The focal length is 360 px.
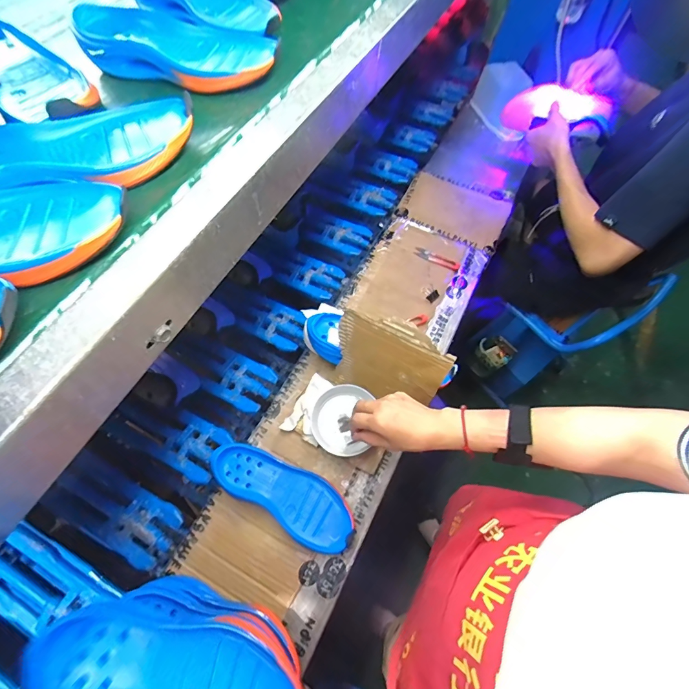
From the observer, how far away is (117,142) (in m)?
0.348

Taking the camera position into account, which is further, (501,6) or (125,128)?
(501,6)

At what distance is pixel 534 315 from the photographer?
97.2 centimetres

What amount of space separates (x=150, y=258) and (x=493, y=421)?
1.311 ft

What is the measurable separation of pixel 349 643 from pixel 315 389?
877mm

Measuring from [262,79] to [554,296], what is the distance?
0.816m

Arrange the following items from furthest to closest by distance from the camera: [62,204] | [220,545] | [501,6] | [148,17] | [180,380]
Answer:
[501,6] → [180,380] → [220,545] → [148,17] → [62,204]

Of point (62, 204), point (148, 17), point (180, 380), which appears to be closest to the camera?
point (62, 204)

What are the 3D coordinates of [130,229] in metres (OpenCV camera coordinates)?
(-0.185, -0.100, 0.314)

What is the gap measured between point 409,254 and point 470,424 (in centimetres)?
46.4

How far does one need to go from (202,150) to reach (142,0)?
309 millimetres

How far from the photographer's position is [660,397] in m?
1.451

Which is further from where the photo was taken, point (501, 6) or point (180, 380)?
point (501, 6)

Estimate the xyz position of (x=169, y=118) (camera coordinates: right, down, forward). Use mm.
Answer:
(-173, -222, 357)

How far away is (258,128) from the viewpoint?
15.17 inches

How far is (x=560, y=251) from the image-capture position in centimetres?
84.7

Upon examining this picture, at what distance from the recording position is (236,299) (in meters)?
0.758

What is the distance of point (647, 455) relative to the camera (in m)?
0.339

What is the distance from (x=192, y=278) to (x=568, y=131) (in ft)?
2.636

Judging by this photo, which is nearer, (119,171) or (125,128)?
(119,171)

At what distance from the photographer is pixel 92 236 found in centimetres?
28.2

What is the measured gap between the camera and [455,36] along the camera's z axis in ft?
3.904

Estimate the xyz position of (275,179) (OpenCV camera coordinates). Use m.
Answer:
(-0.076, -0.183, 0.402)
